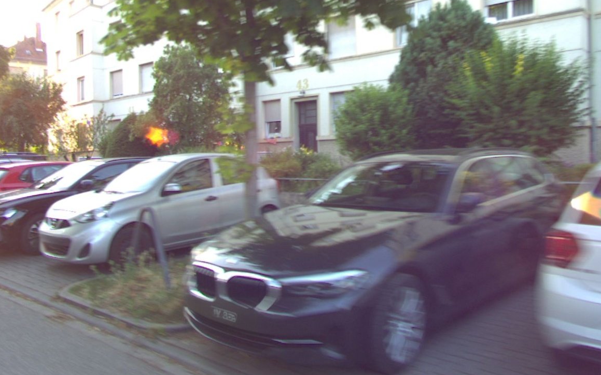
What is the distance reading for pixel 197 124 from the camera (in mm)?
19949

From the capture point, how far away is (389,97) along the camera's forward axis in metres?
11.8

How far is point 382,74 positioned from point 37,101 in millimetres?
21147

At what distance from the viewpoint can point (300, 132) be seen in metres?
22.4

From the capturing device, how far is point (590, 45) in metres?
14.2

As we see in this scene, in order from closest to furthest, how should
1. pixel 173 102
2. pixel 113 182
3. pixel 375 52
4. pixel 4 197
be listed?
1. pixel 113 182
2. pixel 4 197
3. pixel 375 52
4. pixel 173 102

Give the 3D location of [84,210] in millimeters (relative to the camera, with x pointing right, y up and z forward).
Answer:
(-2765, -279, 6741)

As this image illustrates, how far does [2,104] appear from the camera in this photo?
96.6ft

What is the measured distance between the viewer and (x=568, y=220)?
322 centimetres

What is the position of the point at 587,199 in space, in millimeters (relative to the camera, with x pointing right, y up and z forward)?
(1905, -73, 3403)

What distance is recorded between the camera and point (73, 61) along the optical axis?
115 ft

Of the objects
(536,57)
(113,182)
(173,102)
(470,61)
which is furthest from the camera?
(173,102)

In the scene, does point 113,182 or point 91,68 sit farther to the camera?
point 91,68

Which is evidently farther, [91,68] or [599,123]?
[91,68]

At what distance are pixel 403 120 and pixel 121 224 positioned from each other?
24.4ft

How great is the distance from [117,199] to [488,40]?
9.10 m

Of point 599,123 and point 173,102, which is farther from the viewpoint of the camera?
point 173,102

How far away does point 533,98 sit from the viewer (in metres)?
9.73

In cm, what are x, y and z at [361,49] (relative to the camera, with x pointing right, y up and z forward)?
(235, 515, 1957)

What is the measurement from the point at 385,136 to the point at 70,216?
23.9ft

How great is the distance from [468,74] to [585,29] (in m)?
5.55

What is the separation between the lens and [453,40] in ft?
40.1

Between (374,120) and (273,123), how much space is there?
39.4 ft
